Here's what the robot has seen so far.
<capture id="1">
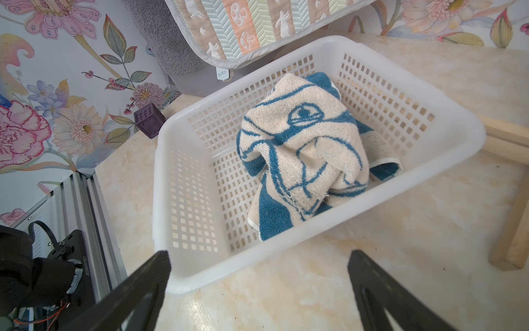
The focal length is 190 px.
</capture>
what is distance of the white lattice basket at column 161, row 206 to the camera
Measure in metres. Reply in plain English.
From where the picture was taken, the white lattice basket at column 161, row 206 is about 0.231 m away.
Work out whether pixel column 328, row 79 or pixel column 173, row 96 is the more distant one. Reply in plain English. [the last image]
Ranking pixel column 328, row 79 and pixel column 173, row 96 by depth, the farther comes out as pixel column 173, row 96.
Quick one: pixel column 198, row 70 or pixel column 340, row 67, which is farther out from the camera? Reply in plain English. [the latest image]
For pixel column 340, row 67 versus pixel column 198, row 70, the deeper object is pixel column 198, row 70.
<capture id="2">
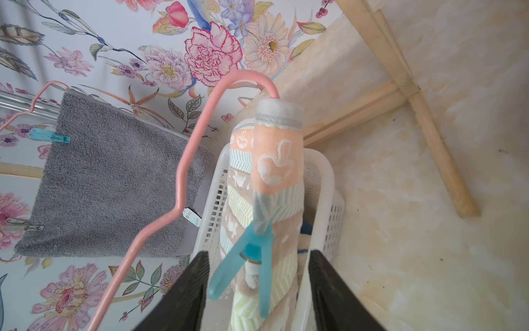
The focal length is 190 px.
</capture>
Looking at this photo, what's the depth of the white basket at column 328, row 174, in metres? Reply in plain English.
Measured from the camera, the white basket at column 328, row 174 is 0.179 m away.
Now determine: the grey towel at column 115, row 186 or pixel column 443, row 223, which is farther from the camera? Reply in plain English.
When the grey towel at column 115, row 186 and pixel column 443, row 223 are compared by camera distance, the farther is the grey towel at column 115, row 186.
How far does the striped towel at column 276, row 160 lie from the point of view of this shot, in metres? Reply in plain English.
In camera coordinates, the striped towel at column 276, row 160 has a depth of 0.108 m.
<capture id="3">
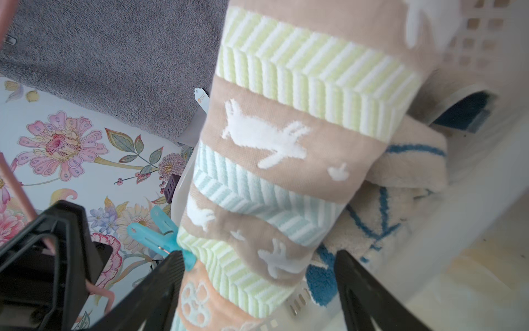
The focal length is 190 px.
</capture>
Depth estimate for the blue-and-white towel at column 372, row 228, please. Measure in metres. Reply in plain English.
The blue-and-white towel at column 372, row 228 has a depth from the camera of 0.111 m.
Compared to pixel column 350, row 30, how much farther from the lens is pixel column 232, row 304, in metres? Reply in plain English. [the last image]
The offset in depth of pixel column 232, row 304 relative to pixel column 350, row 30 is 0.036 m.
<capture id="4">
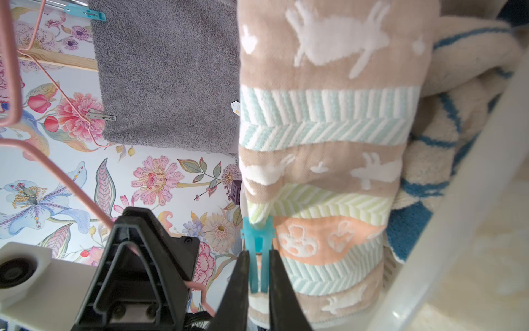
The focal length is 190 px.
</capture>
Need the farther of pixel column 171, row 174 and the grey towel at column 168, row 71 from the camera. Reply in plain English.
Seen from the camera, of pixel column 171, row 174 and the grey towel at column 168, row 71 the further one is pixel column 171, row 174.
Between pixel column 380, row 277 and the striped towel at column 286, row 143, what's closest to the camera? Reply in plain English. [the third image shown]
Looking at pixel column 380, row 277 and the striped towel at column 286, row 143, what sits nearer the lens is the striped towel at column 286, row 143.
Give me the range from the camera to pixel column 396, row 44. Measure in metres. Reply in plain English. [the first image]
The camera depth at pixel column 396, row 44 is 0.403 m.
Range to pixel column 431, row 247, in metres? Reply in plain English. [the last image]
In camera coordinates, pixel column 431, row 247 has a depth of 0.087 m.
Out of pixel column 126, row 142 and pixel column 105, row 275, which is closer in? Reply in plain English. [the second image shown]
Looking at pixel column 126, row 142 and pixel column 105, row 275, the camera sits closer to pixel column 126, row 142.
